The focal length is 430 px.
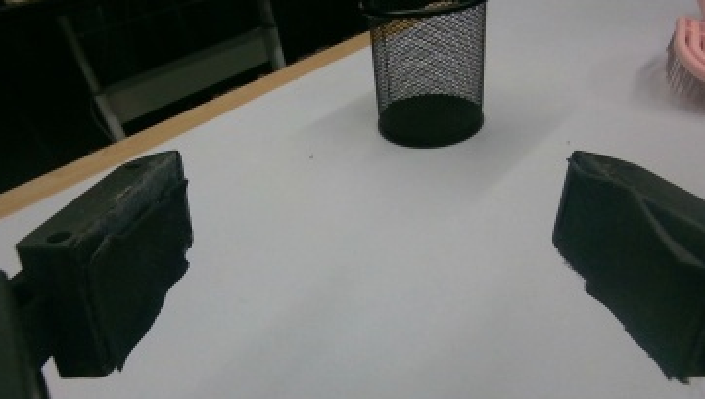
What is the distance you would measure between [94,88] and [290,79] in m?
1.246

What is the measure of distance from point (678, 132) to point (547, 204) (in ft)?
0.411

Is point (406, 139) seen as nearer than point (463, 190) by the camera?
No

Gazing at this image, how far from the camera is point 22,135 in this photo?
1408 mm

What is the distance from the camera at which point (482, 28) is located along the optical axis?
11.30 inches

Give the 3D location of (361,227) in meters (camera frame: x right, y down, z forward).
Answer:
(0.005, 0.017, 0.255)

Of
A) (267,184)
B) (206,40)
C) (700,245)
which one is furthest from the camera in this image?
(206,40)

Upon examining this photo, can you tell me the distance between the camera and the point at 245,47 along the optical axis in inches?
73.56

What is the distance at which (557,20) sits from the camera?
514 mm

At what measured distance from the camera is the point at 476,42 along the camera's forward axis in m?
0.286

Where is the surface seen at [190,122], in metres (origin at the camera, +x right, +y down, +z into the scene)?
(-0.172, -0.082, 0.446)

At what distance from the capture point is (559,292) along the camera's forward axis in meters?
0.199

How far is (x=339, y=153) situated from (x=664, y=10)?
0.437 m

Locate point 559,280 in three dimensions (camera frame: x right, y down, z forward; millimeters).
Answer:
(98, 38, 204)

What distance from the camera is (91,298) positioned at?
0.221 feet

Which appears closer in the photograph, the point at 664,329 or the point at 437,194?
the point at 664,329

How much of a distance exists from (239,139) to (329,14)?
7.902ft

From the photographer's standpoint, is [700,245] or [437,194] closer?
[700,245]

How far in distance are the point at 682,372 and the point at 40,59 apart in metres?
1.761

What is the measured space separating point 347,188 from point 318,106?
149 mm

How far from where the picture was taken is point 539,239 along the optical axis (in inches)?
8.95

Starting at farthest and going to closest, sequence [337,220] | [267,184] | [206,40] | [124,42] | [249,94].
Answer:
[206,40], [124,42], [249,94], [267,184], [337,220]

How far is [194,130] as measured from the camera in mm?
410
